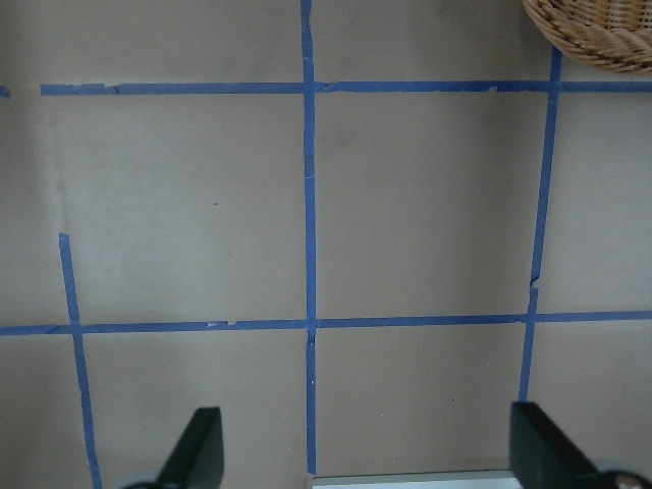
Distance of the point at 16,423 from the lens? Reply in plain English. Approximately 20.3 in.
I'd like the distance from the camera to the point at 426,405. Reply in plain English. About 20.9 in from the camera.
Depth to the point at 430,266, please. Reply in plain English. About 19.4 in.
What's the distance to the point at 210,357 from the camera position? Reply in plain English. It's 19.9 in away.
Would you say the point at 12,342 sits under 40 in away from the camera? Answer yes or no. yes
